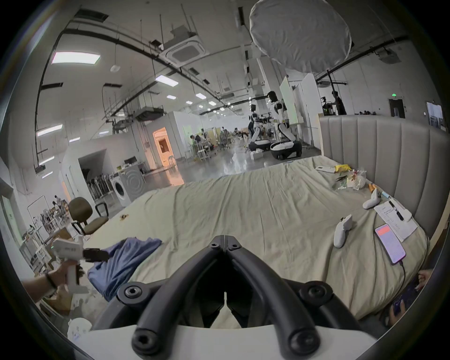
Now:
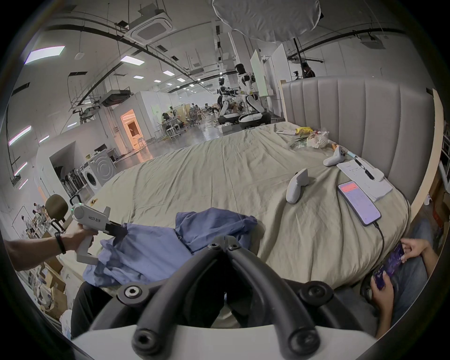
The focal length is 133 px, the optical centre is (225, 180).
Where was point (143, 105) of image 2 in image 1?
[175, 125]
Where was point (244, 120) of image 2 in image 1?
[276, 148]
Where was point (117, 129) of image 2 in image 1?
[148, 144]
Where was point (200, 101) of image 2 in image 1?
[230, 125]
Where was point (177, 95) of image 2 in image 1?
[207, 117]
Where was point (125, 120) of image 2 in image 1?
[157, 136]
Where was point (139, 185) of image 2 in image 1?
[179, 212]
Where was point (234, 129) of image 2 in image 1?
[265, 156]
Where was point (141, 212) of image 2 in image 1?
[186, 244]
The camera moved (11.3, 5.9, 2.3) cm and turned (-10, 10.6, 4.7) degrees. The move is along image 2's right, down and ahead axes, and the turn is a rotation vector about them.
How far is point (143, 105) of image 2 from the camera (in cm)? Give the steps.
Match in image 1: (175, 125)
Lens distortion: too large to triangulate
Depth by eye ≈ 501.1 cm
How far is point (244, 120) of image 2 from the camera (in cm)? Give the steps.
Match in image 1: (276, 148)
Lens distortion: too large to triangulate
Depth by eye ≈ 275.9 cm
